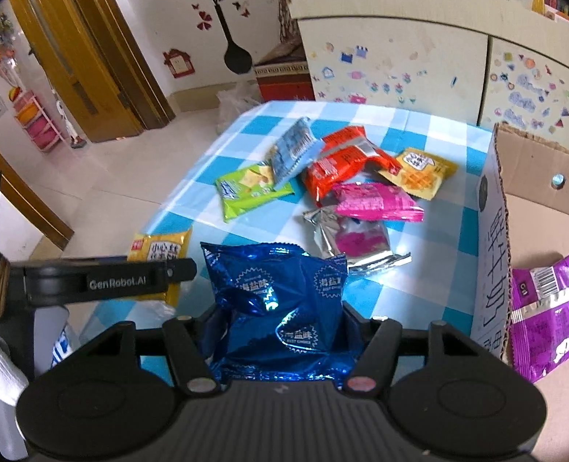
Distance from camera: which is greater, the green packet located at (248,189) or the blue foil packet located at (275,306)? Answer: green packet
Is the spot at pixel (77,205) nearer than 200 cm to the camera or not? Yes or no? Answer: Yes.
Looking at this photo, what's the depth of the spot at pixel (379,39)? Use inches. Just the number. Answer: 10.9
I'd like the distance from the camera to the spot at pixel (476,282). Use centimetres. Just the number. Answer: 18.3
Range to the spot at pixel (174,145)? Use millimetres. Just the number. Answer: 1026
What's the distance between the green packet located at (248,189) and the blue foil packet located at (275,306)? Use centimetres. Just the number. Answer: 19.4
